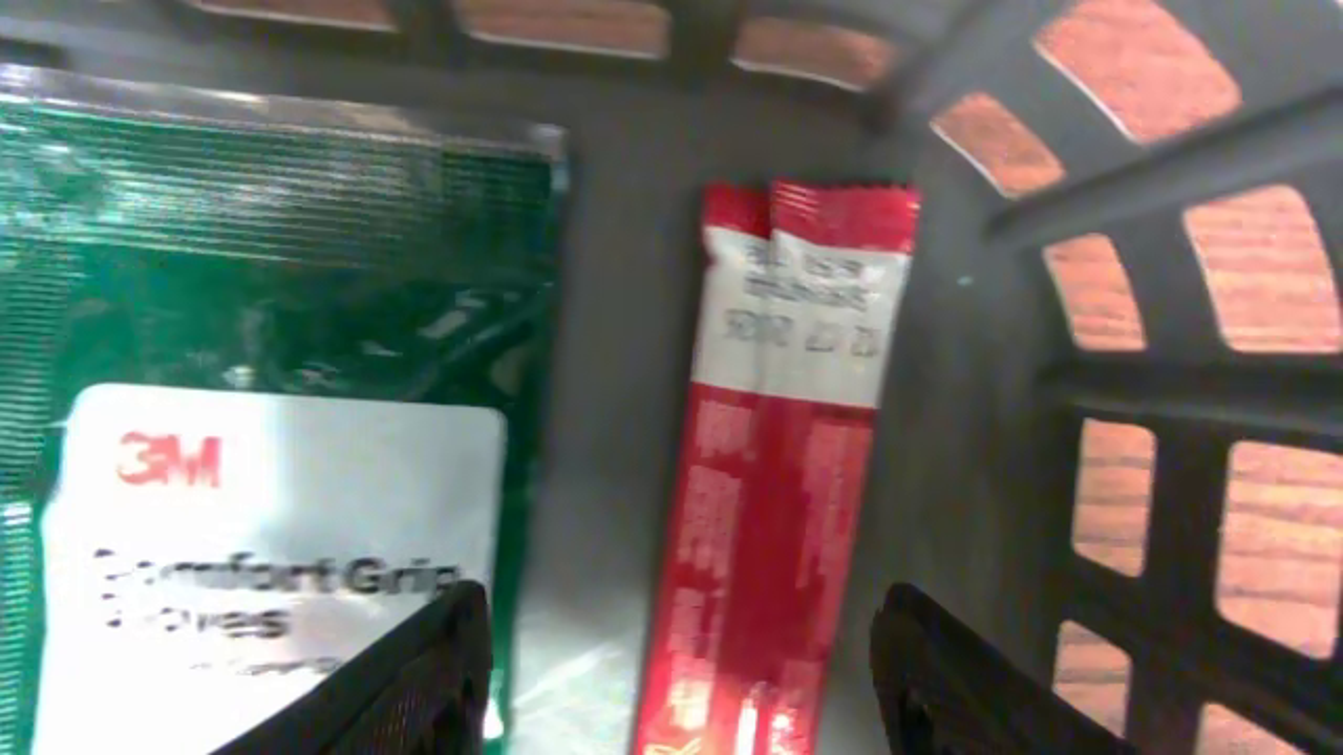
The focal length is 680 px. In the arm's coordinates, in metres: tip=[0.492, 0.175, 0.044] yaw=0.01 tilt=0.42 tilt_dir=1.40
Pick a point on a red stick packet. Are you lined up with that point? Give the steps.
Red stick packet: pixel (787, 420)
Going straight down, the gripper lands at: (662, 580)
Offset right in the picture: about 0.020 m
Offset up in the picture: about 0.026 m
Picture right, in the arm's axes = (cos(yaw), sin(yaw)) = (cos(0.01), sin(0.01)) = (1.000, 0.010)
Picture up, in the arm's axes = (-sin(yaw), cos(yaw)) = (-0.010, 1.000)
Move = offset right * picture right + offset up * picture up = 0.020 * (1.000, 0.010) + 0.026 * (-0.010, 1.000) = (0.020, 0.026) m
New position = tip + move = (0.492, 0.175) + (0.020, 0.026) = (0.512, 0.201) m
Length of the move = sqrt(0.020^2 + 0.026^2) = 0.033 m
Lined up (within 0.02 m)? 0.033 >= 0.02, so no
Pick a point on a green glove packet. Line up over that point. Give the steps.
Green glove packet: pixel (273, 420)
Going straight down, the gripper lands at: (662, 580)
Offset right in the picture: about -0.060 m
Offset up in the picture: about 0.026 m
Picture right, in the arm's axes = (cos(yaw), sin(yaw)) = (cos(0.01), sin(0.01)) = (1.000, 0.010)
Picture up, in the arm's axes = (-sin(yaw), cos(yaw)) = (-0.010, 1.000)
Move = offset right * picture right + offset up * picture up = -0.060 * (1.000, 0.010) + 0.026 * (-0.010, 1.000) = (-0.060, 0.025) m
New position = tip + move = (0.492, 0.175) + (-0.060, 0.025) = (0.432, 0.200) m
Length of the move = sqrt((-0.060)^2 + 0.025^2) = 0.065 m
Lined up before moving (within 0.02 m)? 0.065 >= 0.02, so no
